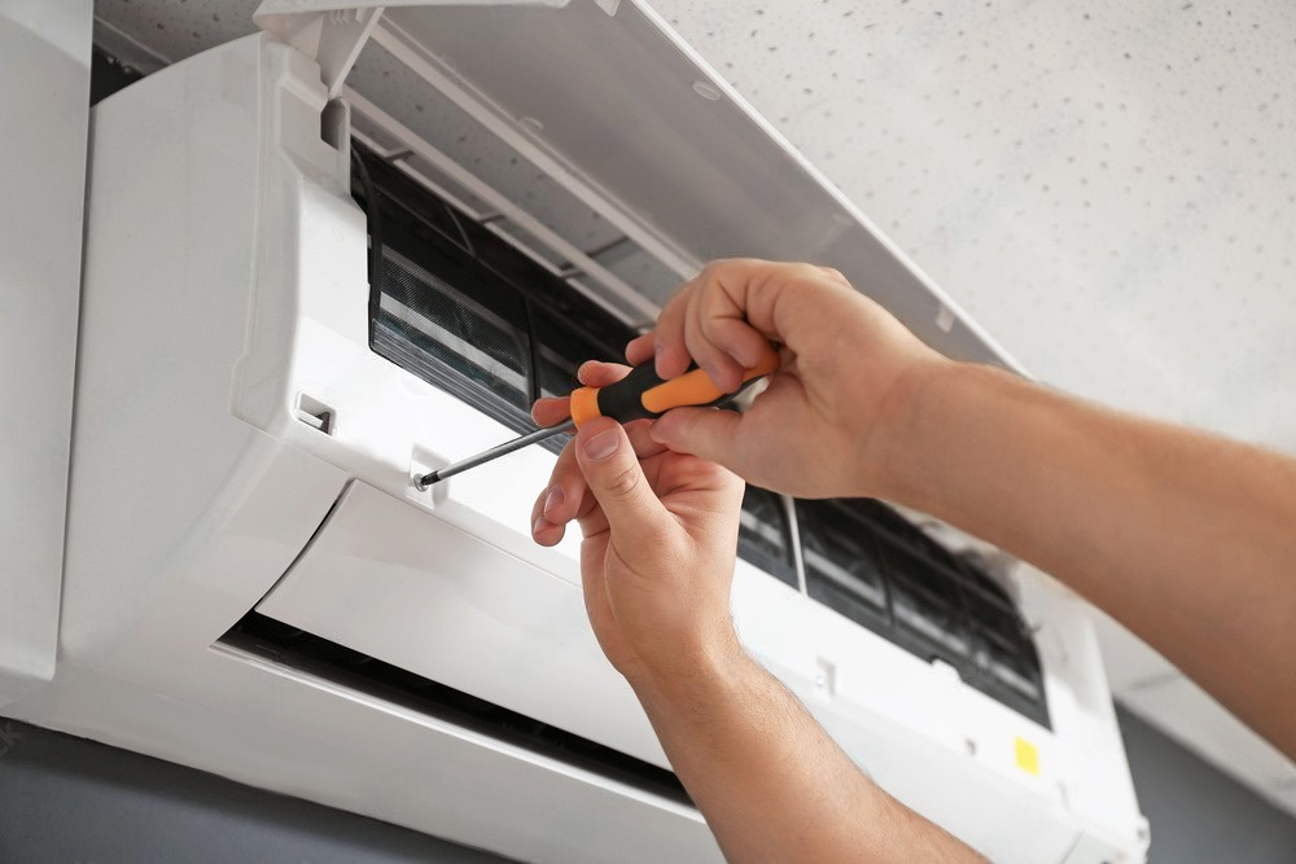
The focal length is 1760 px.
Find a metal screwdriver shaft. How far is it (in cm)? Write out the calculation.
Location: (491, 454)
Edges: (415, 485), (574, 421)
Apparent span = √((574 - 415)² + (485 - 421)²) = 171 px
Physical span ≈ 8.9 cm
Distance = focal length · physical span / apparent span = 1760 · 8.9 / 171 = 91.6 cm
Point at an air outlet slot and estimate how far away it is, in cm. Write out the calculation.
Location: (441, 701)
Edges: (235, 627), (690, 802)
Apparent span = √((690 - 235)² + (802 - 627)²) = 487 px
Physical span ≈ 28.0 cm
Distance = focal length · physical span / apparent span = 1760 · 28.0 / 487 = 101.2 cm
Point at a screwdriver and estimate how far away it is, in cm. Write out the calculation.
Location: (620, 407)
Edges: (415, 479), (778, 355)
Apparent span = √((778 - 415)² + (479 - 355)²) = 384 px
Physical span ≈ 19.3 cm
Distance = focal length · physical span / apparent span = 1760 · 19.3 / 384 = 88.5 cm
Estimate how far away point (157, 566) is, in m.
0.874
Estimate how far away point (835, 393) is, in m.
0.816
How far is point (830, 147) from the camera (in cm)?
127.0
